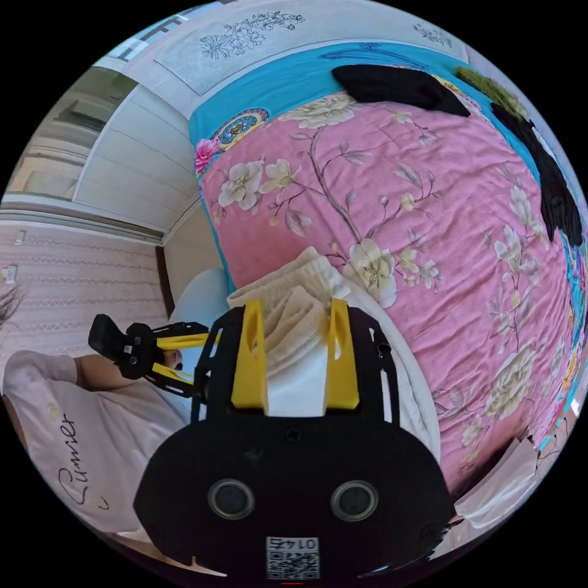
Quick one: depth of the spot at pixel <394, 180>?
a) 198 mm
b) 747 mm
c) 308 mm
d) 480 mm
Answer: a
Camera distance of the spot at pixel <436, 376>?
a) 194 mm
b) 402 mm
c) 834 mm
d) 1730 mm
Answer: a
Based on this photo, what's the distance between the spot at pixel <339, 186> and the spot at pixel <394, 180>?
a) 296 mm
b) 162 mm
c) 88 mm
Answer: c
More than 630 mm between the camera and the spot at pixel <262, 237>?
a) Yes
b) No
Answer: b
